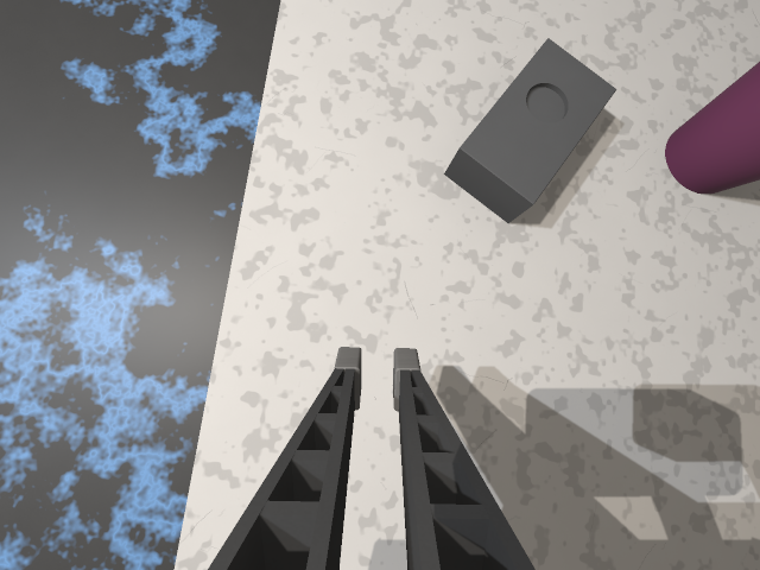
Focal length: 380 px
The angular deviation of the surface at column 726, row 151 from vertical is 7 degrees.
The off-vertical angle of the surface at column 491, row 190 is 0 degrees.
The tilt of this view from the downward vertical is 11 degrees.
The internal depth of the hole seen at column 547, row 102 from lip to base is 0.3 centimeters.
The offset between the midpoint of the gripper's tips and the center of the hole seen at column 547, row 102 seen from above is 16.8 centimeters.
